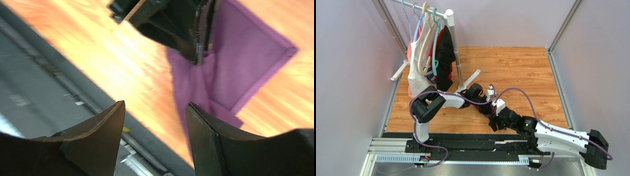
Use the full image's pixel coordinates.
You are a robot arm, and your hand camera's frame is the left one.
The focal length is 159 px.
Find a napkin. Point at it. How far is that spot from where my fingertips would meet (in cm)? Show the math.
Where the fingertips would meet: at (154, 105), depth ≈ 14.9 cm
Napkin: at (247, 55), depth ≈ 18.6 cm
Ahead = object depth - fingertip depth = 18.6 - 14.9 = 3.7 cm
Right of the fingertips ≈ 11.0 cm
Down from the fingertips ≈ -5.5 cm
Straight-line distance = √(ahead² + right² + down²) = √(3.7² + 11.0² + (-5.5)²) = 12.8 cm
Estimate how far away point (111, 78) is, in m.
0.222
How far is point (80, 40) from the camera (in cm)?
22.7
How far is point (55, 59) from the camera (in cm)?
25.8
